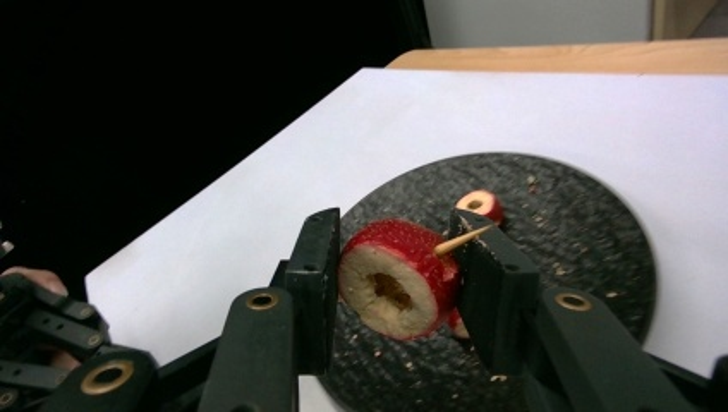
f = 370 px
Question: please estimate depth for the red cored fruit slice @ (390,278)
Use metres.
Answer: about 0.095 m

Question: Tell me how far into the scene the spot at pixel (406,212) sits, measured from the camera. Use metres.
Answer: about 0.295 m

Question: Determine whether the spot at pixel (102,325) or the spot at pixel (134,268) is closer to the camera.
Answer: the spot at pixel (102,325)

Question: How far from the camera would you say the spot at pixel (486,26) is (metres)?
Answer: about 1.411 m

